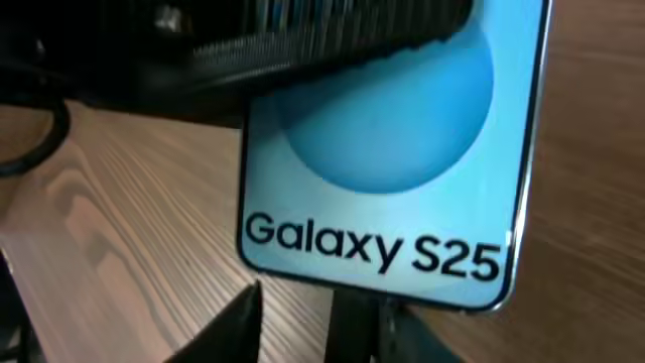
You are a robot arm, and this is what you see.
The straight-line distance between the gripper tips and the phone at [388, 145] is 5 cm.
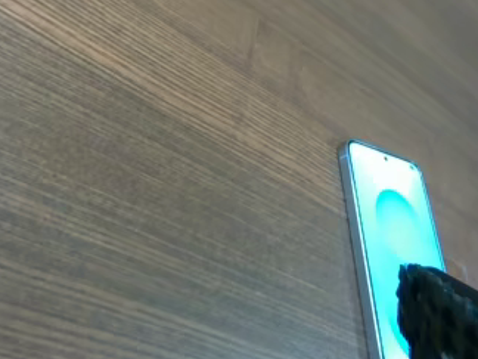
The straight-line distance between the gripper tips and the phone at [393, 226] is 21 cm.
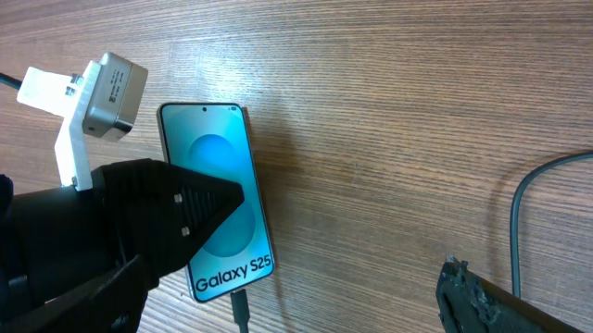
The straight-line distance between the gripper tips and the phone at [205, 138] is 15 cm.
